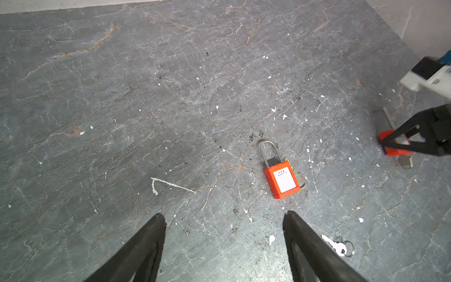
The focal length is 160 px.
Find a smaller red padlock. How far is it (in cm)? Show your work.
Position in the image: (281, 177)
Opposite edges: (264, 173), (289, 162)
Span in the image = √((289 - 264)² + (173 - 162)²) = 27 px
Actual span ≈ 4.3 cm
Distance from the camera = focal length × actual span / span in the image = 160 × 4.3 / 27 = 25.5 cm
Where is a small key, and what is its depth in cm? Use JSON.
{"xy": [339, 246], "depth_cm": 24.1}
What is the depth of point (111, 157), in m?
0.236
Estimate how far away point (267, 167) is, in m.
0.257
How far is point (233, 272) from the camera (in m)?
0.209
